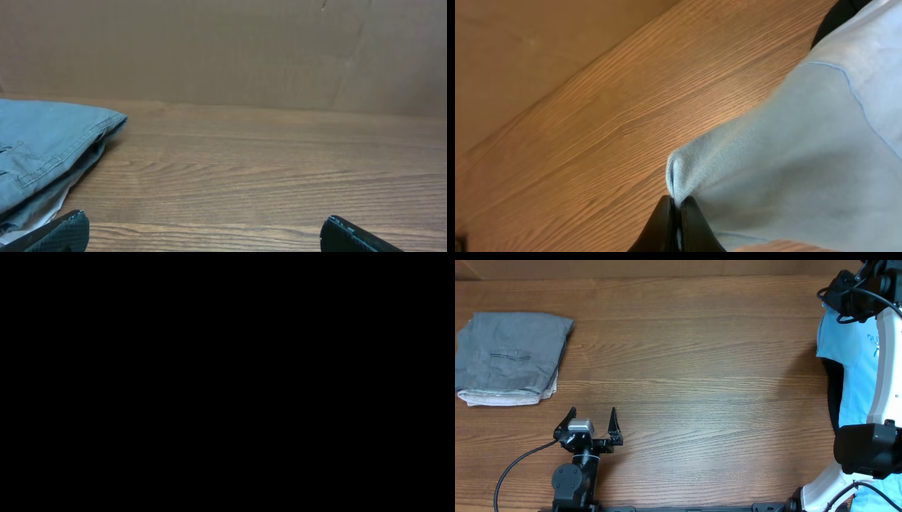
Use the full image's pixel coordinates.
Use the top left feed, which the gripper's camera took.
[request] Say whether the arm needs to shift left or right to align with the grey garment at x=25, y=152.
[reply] Looks like left.
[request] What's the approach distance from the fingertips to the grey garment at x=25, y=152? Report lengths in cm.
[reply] Looks like 17.1 cm.
